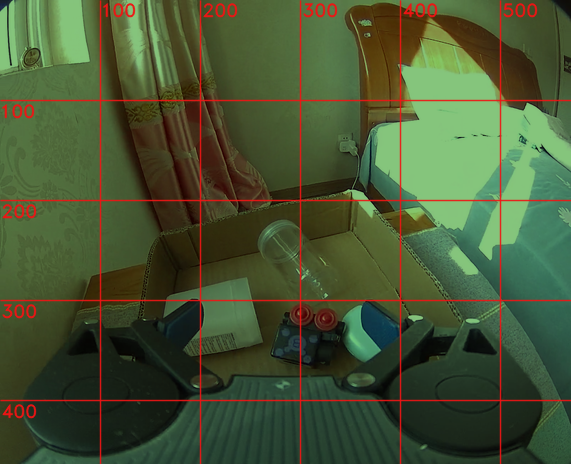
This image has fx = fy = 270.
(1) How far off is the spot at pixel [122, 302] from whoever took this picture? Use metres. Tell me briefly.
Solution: Around 0.310 m.
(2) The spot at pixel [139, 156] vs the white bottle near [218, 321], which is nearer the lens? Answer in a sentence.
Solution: The white bottle near [218, 321] is closest.
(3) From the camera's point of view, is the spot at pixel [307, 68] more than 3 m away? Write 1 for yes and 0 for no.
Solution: 0
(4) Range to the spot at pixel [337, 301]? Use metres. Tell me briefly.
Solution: Approximately 0.267 m.
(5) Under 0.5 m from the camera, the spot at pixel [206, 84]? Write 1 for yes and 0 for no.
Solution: 0
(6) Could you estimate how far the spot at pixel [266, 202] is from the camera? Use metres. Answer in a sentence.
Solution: The camera is 1.174 m from the spot at pixel [266, 202].
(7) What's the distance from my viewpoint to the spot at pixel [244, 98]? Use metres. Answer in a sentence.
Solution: The camera is 1.104 m from the spot at pixel [244, 98].
